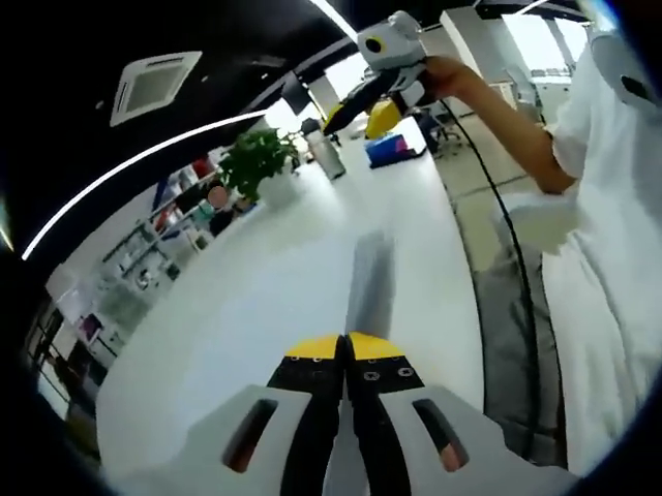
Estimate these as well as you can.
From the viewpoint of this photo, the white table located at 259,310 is 28.5 cm away.
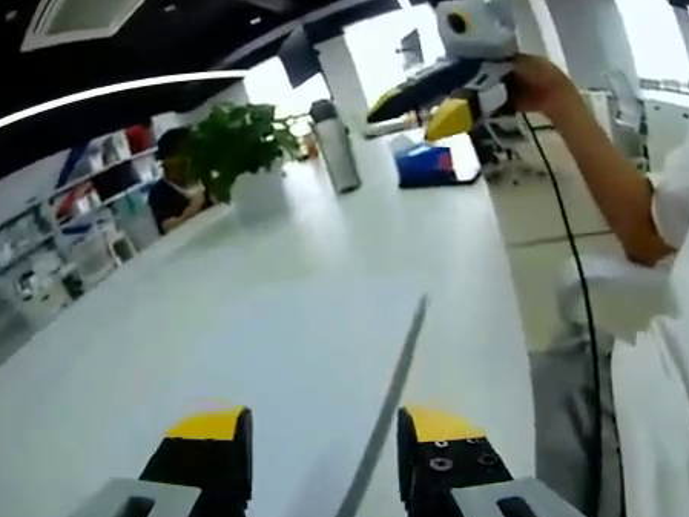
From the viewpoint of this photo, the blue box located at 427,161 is 67.5 cm away.
